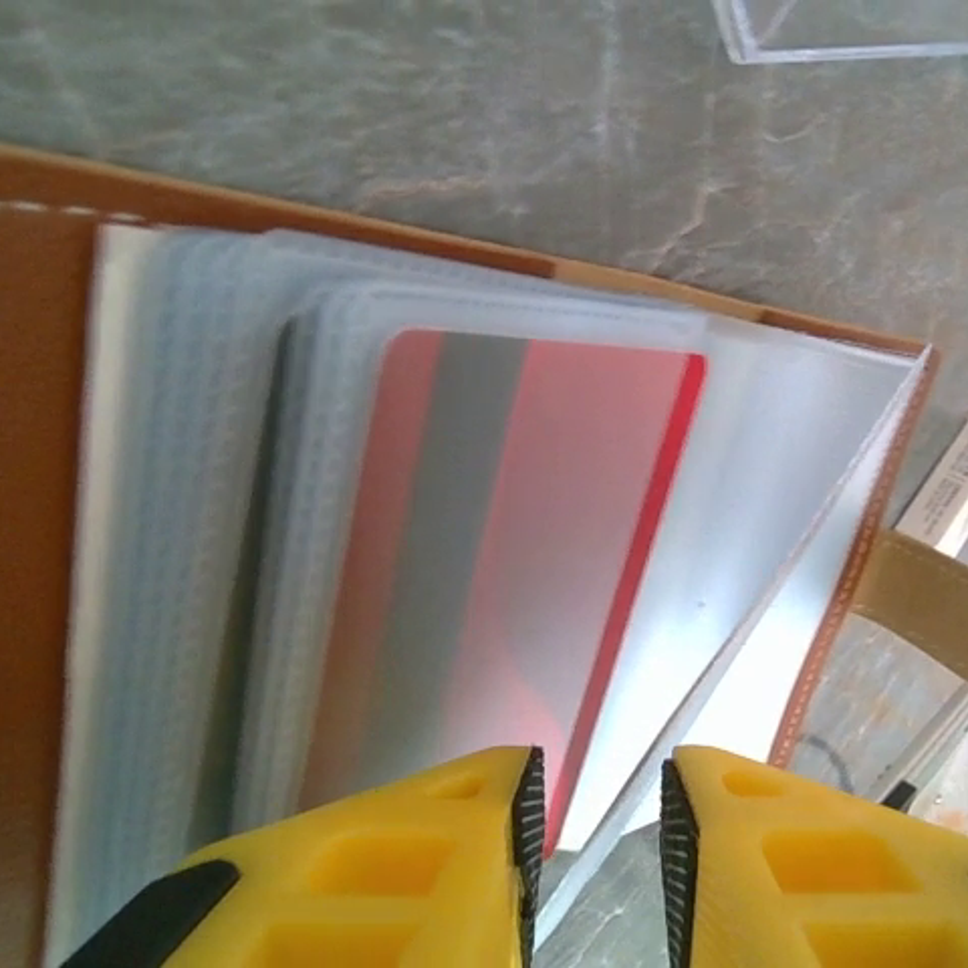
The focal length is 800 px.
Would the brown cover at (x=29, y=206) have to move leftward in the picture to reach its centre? no
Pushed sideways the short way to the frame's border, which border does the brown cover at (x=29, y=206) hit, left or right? left
